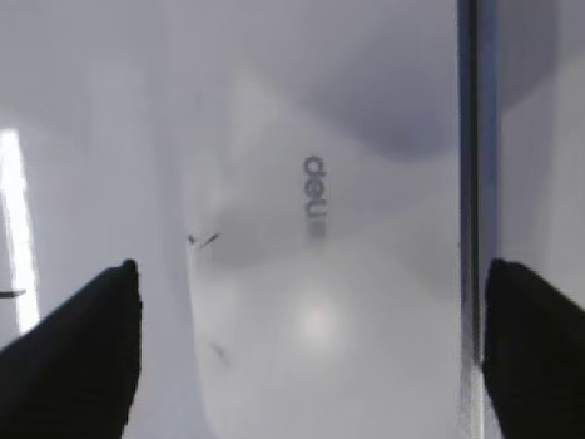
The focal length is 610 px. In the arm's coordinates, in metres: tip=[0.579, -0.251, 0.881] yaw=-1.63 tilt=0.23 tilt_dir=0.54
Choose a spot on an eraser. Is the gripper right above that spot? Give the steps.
Eraser: pixel (318, 186)
Where the gripper would land: (318, 269)
Offset right in the picture ≈ 0.000 m
Offset up in the picture ≈ 0.019 m
Picture right, in the arm's axes = (cos(yaw), sin(yaw)) = (cos(-1.63), sin(-1.63)) = (-0.059, -0.998)
Picture up, in the arm's axes = (-sin(yaw), cos(yaw)) = (0.998, -0.059)
Move = offset right × picture right + offset up × picture up = 0.000 × (-0.059, -0.998) + 0.019 × (0.998, -0.059) = (0.019, -0.001) m
Goal = tip + move = (0.579, -0.251) + (0.019, -0.001) = (0.598, -0.252) m
Length of the move = √(0.019² + (-0.001)²) = 0.019 m
Lined up (within 0.02 m)? 0.019 < 0.02, so yes
